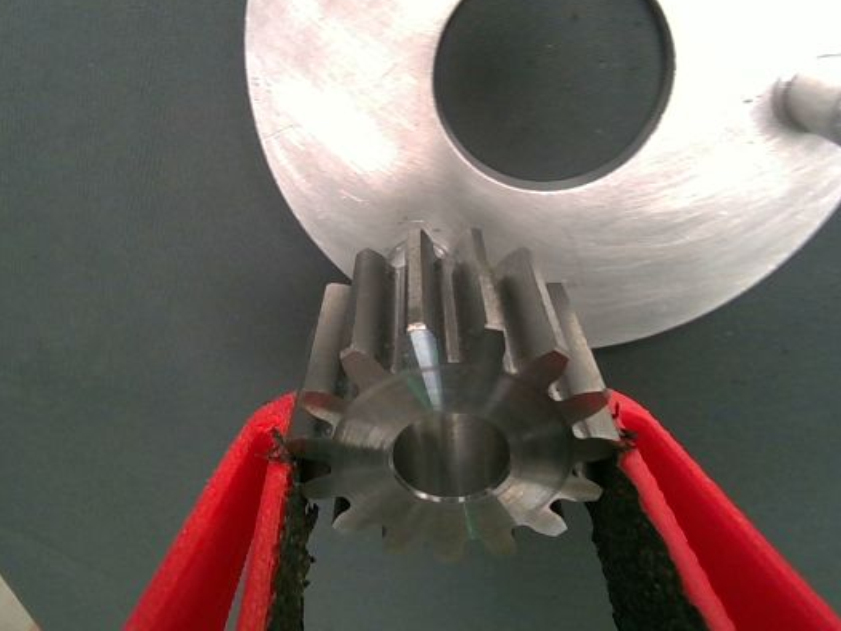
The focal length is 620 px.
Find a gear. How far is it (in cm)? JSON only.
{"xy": [454, 419], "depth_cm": 8.1}
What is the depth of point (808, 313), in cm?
14.8
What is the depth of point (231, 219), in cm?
16.4
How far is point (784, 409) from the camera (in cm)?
16.0
